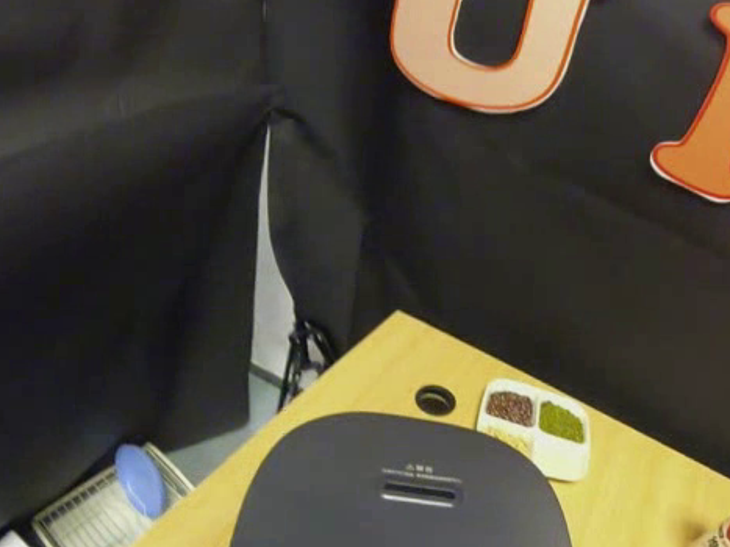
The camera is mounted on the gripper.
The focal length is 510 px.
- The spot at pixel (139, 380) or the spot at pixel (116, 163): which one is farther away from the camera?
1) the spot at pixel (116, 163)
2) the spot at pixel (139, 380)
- 2
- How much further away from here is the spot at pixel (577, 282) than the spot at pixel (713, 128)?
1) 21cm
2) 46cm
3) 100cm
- 1
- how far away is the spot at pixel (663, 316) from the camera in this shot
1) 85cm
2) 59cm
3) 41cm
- 2
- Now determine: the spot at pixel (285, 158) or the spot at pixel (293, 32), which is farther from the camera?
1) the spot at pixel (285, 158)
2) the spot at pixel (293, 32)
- 1
